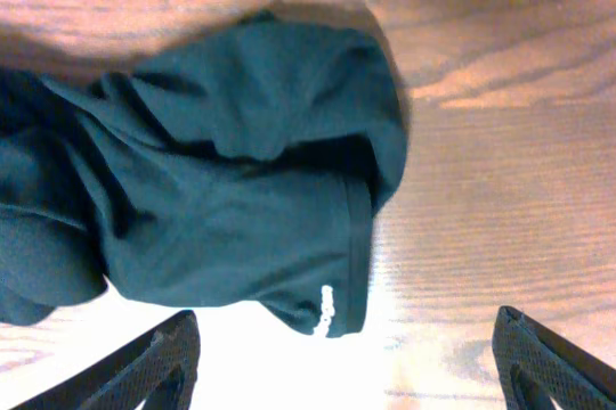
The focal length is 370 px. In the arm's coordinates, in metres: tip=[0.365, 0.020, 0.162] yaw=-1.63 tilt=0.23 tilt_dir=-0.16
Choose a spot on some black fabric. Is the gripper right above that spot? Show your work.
Black fabric: at (193, 180)
Where the gripper would land: (339, 212)
Error right in the picture ≈ -0.094 m
Error up in the picture ≈ 0.019 m
Picture right, in the arm's axes = (cos(yaw), sin(yaw)) = (cos(-1.63), sin(-1.63)) = (-0.059, -0.998)
Picture up, in the arm's axes = (-sin(yaw), cos(yaw)) = (0.998, -0.059)
Move = error right × picture right + error up × picture up = -0.094 × (-0.059, -0.998) + 0.019 × (0.998, -0.059) = (0.025, 0.093) m
Target = tip + move = (0.365, 0.020) + (0.025, 0.093) = (0.390, 0.113) m
Distance to move = √(0.025² + 0.093²) = 0.096 m
Lined up (within 0.02 m)? 0.096 ≥ 0.02, so no
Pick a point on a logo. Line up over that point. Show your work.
Logo: at (327, 292)
Where the gripper would land: (339, 212)
Error right in the picture ≈ -0.008 m
Error up in the picture ≈ -0.060 m
Picture right, in the arm's axes = (cos(yaw), sin(yaw)) = (cos(-1.63), sin(-1.63)) = (-0.059, -0.998)
Picture up, in the arm's axes = (-sin(yaw), cos(yaw)) = (0.998, -0.059)
Move = error right × picture right + error up × picture up = -0.008 × (-0.059, -0.998) + (-0.060) × (0.998, -0.059) = (-0.059, 0.012) m
Target = tip + move = (0.365, 0.020) + (-0.059, 0.012) = (0.306, 0.032) m
Distance to move = √((-0.059)² + 0.012²) = 0.060 m
Lined up to begin with (within 0.02 m)? 0.060 ≥ 0.02, so no
